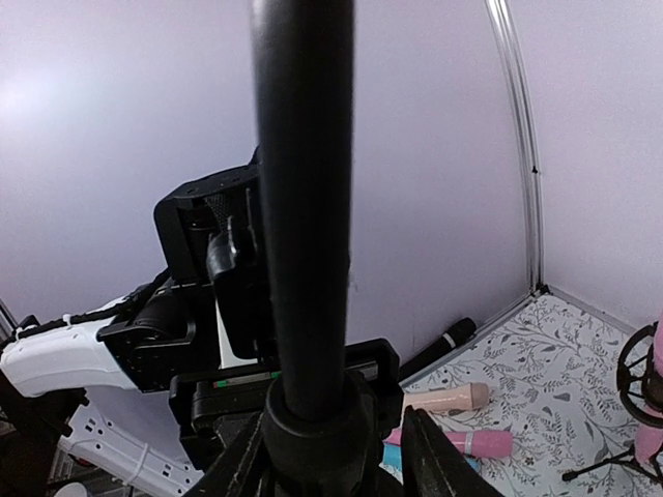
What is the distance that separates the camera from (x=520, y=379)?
536 mm

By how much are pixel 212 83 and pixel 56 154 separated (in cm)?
24.4

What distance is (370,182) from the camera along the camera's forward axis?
0.551 m

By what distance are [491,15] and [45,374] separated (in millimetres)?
846

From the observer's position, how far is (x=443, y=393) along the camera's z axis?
53.4 cm

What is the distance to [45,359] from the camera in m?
0.218

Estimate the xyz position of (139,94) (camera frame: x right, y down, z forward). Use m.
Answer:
(-0.259, -0.203, 0.394)

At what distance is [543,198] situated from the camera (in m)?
0.666

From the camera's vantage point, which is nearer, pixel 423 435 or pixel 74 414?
pixel 423 435

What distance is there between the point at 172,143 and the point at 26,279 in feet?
1.038

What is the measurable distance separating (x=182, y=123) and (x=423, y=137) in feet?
1.240

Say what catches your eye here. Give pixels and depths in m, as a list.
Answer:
- pole collar (316, 429): 0.063 m

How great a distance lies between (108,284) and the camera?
450 mm

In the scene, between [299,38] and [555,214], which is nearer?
[299,38]

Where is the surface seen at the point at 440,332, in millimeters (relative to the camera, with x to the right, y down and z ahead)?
(230, 184, 714)

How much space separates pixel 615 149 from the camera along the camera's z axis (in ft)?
1.484

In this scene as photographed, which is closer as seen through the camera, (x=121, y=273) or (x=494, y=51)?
(x=121, y=273)

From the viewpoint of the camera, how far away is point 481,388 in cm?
51.0
